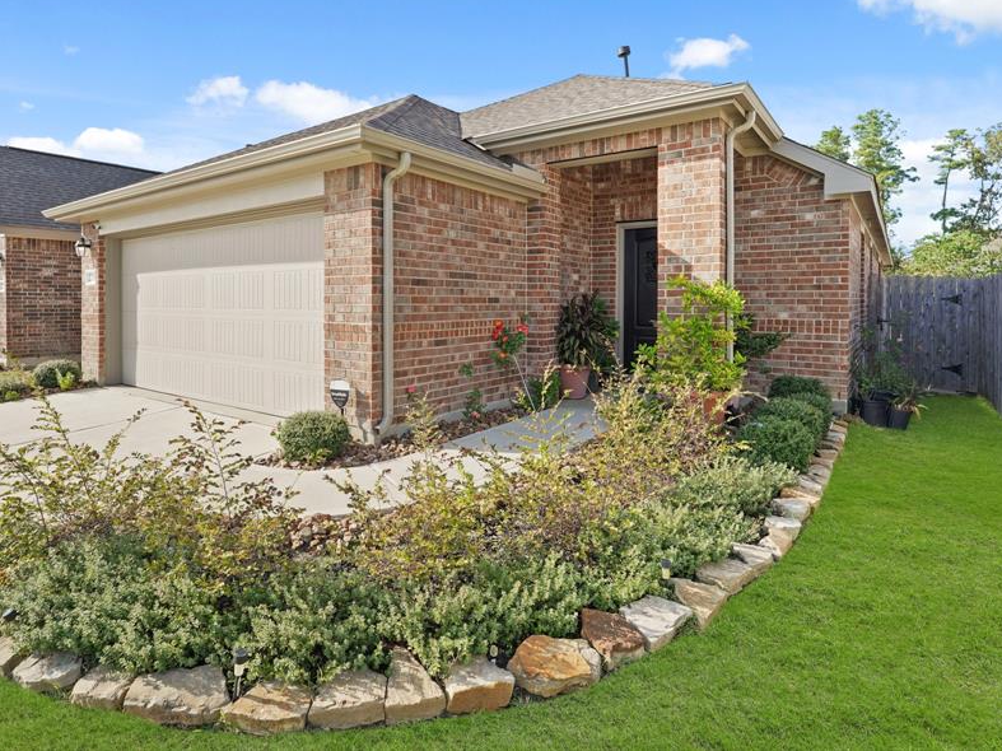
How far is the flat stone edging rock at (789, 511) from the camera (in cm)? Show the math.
Opposite edges: (772, 502), (810, 513)
Actual span ≈ 27.5 cm
Span in pixels = √((810 − 772)² + (513 − 502)²) = 40 px
Focal length ≈ 590 px
Depth = focal length × actual span ÷ span in pixels = 590 × 27.5 ÷ 40 = 405.6 cm
